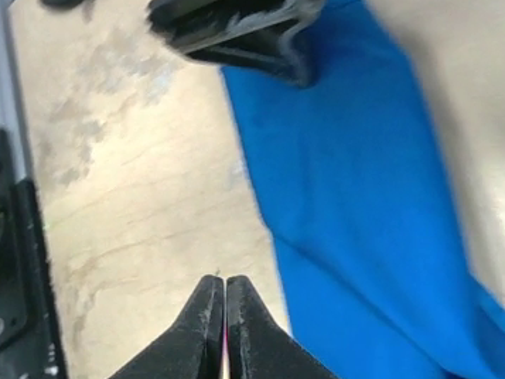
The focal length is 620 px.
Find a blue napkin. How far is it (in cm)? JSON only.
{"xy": [396, 318], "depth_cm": 26.1}
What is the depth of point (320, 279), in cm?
29.7
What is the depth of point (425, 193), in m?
0.270
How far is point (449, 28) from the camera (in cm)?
30.1
